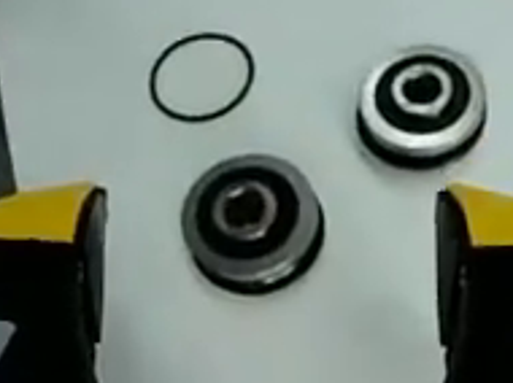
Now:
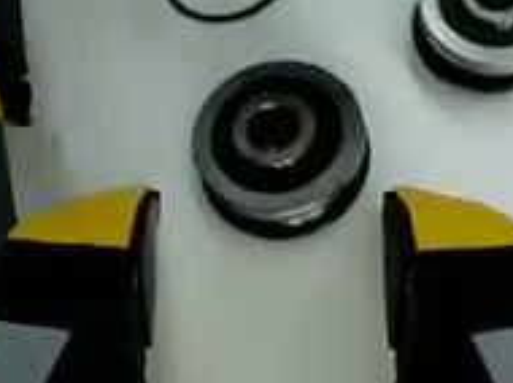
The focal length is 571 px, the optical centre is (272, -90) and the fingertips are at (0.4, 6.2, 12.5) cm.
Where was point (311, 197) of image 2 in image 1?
[280, 259]
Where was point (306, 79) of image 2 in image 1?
[269, 169]
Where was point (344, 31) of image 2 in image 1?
[301, 125]
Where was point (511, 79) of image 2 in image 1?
[440, 157]
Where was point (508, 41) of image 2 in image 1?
[435, 127]
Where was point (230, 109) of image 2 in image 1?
[210, 195]
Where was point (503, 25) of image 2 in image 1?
[430, 115]
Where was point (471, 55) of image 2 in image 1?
[404, 142]
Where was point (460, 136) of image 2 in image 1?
[399, 206]
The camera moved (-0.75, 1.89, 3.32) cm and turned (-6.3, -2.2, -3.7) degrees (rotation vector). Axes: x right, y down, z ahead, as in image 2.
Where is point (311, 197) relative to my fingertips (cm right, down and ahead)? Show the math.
Same point in image 1: (280, 259)
Lens distortion: too large to triangulate
Depth by eye ≈ 11.4 cm
Right of the camera ≈ 0.9 cm
Down from the camera ≈ 6.3 cm
From the fingertips = (right, down, depth) - fingertips = (0.9, 6.3, 11.4) - (0.4, 6.2, 12.5) = (0.5, 0.1, -1.1) cm
Would the fingertips close on that exact spot? yes
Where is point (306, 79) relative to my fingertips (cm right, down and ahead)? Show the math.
Same point in image 1: (269, 169)
Lens distortion: too large to triangulate
Depth by eye ≈ 13.6 cm
Right of the camera = (x - centre x) * depth / focal length = (306 - 272) * 13.6 / 571 = 0.8 cm
Down from the camera = (y - centre y) * depth / focal length = (79 - (-90)) * 13.6 / 571 = 4.0 cm
From the fingertips = (right, down, depth) - fingertips = (0.8, 4.0, 13.6) - (0.4, 6.2, 12.5) = (0.4, -2.2, 1.1) cm
Would the fingertips close on that exact spot? no
